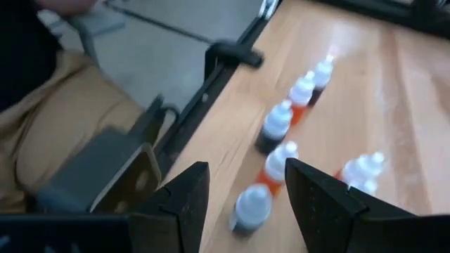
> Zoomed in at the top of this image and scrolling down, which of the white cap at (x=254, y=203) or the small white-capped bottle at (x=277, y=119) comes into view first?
The small white-capped bottle
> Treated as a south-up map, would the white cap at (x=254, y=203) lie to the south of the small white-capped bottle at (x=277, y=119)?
No
